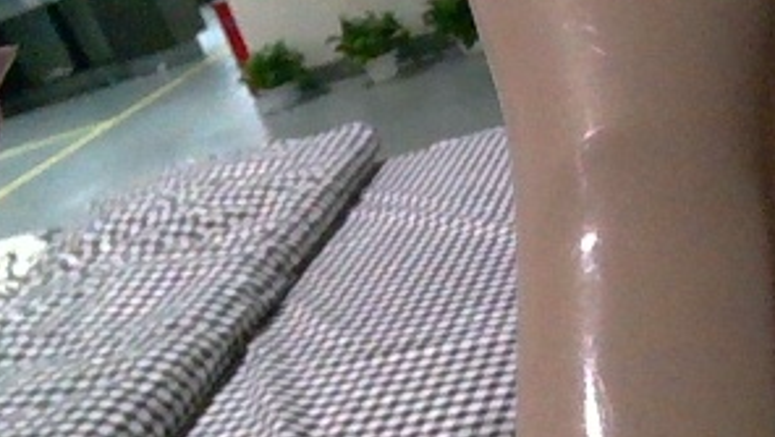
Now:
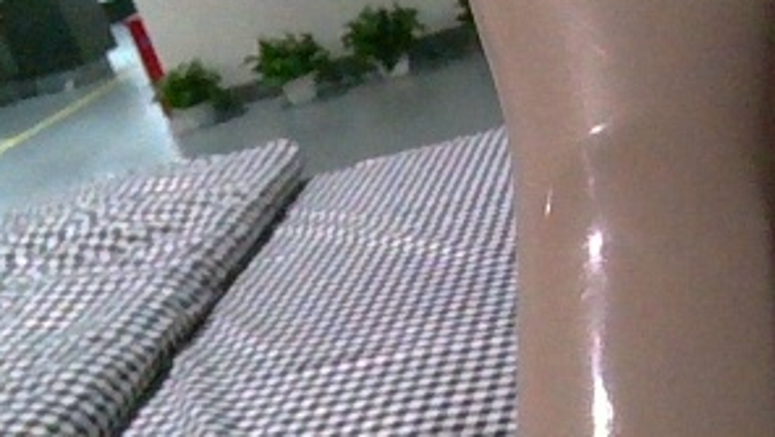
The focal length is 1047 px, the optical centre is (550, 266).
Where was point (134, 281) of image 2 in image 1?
[210, 267]
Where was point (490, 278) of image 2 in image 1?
hidden
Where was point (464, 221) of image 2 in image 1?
hidden
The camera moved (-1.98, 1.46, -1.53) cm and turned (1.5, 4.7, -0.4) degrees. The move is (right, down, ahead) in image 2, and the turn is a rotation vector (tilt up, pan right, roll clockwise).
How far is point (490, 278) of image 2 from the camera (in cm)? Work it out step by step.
Same point in image 1: hidden, so can't triangulate
Depth ≈ 117.3 cm
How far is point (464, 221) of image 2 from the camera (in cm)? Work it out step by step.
Same point in image 1: hidden, so can't triangulate
Depth ≈ 135.8 cm
